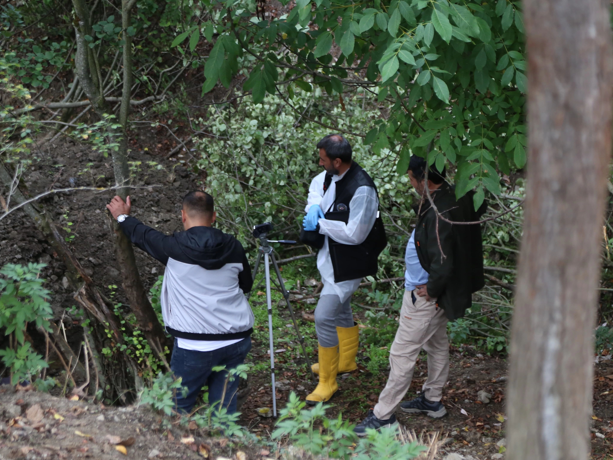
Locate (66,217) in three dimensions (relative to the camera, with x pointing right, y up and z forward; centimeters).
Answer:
(-218, 11, 1169)

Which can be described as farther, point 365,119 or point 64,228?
point 365,119

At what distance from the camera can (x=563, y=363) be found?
278 cm

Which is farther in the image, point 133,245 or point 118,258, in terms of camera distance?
point 133,245

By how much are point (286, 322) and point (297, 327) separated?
216 cm

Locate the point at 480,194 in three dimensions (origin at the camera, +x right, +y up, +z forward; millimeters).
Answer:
(998, 203, 7359)

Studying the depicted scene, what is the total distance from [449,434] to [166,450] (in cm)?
389

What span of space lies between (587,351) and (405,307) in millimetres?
7418

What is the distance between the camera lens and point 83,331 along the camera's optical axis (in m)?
11.0

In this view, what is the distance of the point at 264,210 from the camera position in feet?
53.3

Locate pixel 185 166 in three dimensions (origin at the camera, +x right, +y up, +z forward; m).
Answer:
(-1.84, 0.97, 19.54)

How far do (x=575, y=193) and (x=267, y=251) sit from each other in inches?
330

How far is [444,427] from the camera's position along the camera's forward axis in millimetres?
10446

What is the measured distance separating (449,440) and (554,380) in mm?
7233

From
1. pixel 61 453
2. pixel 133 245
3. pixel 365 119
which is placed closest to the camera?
pixel 61 453

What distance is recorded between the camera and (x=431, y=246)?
31.2ft

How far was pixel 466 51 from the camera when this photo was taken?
789cm

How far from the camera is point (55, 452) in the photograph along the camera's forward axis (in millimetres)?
6074

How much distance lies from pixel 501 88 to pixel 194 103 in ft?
43.2

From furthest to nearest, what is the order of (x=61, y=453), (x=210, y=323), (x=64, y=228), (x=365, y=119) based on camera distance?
(x=365, y=119)
(x=64, y=228)
(x=210, y=323)
(x=61, y=453)

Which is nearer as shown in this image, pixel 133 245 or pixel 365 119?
pixel 133 245

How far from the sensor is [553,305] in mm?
2742

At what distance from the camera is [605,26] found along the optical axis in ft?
8.71
